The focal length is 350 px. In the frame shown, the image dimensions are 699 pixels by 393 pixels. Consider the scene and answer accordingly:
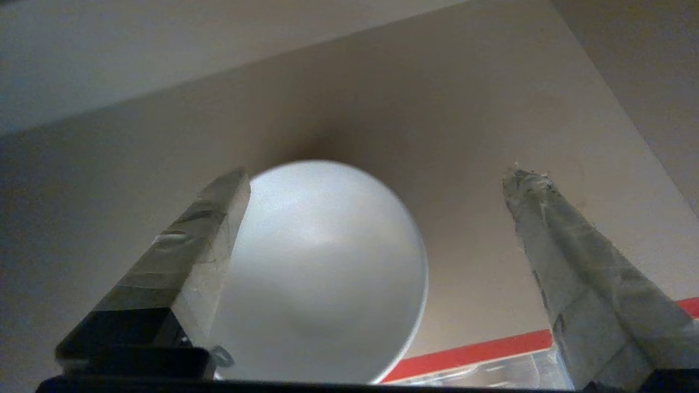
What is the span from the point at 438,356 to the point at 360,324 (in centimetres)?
5.3

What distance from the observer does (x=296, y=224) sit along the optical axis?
205 millimetres

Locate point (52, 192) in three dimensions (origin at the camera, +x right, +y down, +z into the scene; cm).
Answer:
(-25.1, -0.5, 28.9)

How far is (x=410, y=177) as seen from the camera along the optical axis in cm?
24.7

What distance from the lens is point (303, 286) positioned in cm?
19.6

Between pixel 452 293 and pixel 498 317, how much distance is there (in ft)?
0.092

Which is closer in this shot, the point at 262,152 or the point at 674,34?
the point at 674,34

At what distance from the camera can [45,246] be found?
0.882 ft

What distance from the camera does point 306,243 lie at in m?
0.205

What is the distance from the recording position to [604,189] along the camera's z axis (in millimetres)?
219

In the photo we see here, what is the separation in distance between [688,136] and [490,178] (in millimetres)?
105

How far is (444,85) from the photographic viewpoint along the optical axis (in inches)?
10.87

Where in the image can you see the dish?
[322,273]

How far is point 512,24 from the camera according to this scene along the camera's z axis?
0.949 feet

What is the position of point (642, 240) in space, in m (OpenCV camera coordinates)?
(0.172, 0.025, 0.203)

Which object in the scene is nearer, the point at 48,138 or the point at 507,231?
the point at 507,231

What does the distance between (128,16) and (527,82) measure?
0.306 metres

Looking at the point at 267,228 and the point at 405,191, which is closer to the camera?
the point at 267,228
